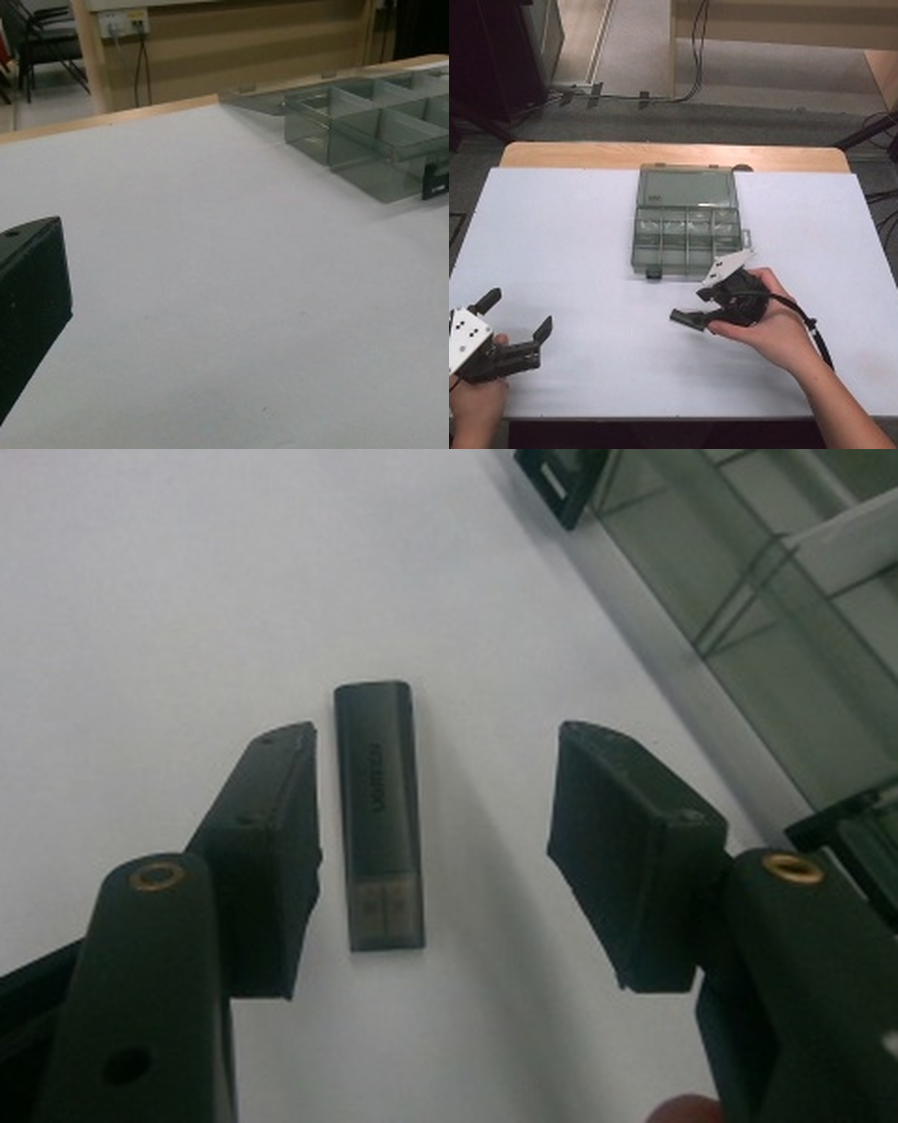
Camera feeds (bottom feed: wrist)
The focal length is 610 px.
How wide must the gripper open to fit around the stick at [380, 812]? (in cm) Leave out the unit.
1.6

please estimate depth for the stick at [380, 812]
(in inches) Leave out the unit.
5.3

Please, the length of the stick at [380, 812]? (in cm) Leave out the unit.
6.0

